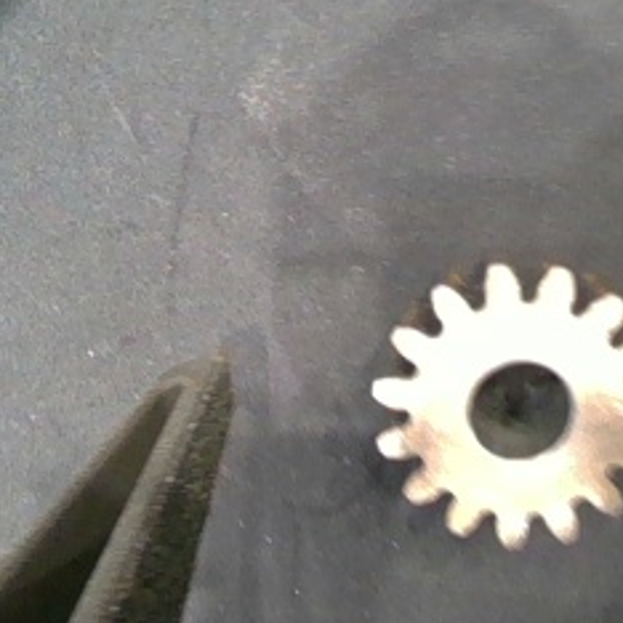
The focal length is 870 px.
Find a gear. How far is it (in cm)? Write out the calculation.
Location: (520, 334)
Edge pixels: (502, 264), (538, 514)
Size in pixels = sqrt((538 - 502)^2 + (514 - 264)^2) = 253 px
True size ≈ 3.7 cm
Depth = focal length * true size / size in pixels = 870 * 3.7 / 253 = 12.7 cm
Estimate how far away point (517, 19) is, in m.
0.132
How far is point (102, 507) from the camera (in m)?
0.092
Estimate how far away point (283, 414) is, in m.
0.152
